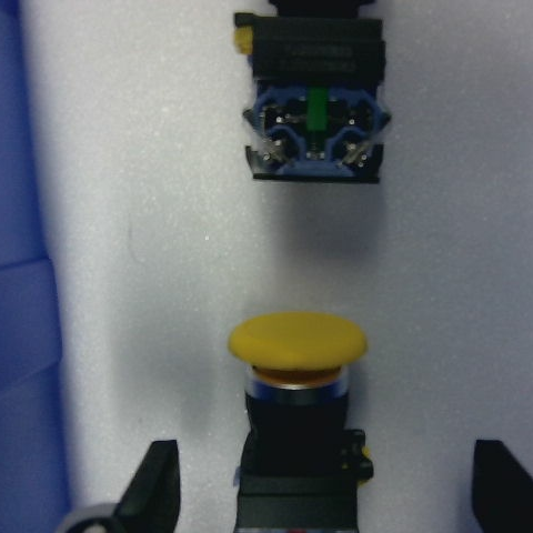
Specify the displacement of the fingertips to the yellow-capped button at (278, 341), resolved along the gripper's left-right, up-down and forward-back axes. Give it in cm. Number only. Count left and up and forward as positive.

[+1.6, +3.7, -0.8]

